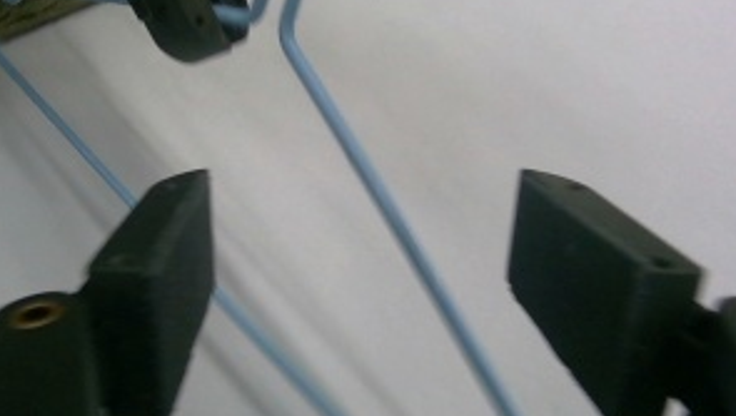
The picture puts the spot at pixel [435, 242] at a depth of 264 mm.
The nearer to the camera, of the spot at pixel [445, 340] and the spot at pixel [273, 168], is the spot at pixel [445, 340].
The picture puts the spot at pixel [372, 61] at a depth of 319 mm.
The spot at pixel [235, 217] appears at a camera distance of 268 mm.
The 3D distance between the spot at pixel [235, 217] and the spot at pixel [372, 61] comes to 126 mm.
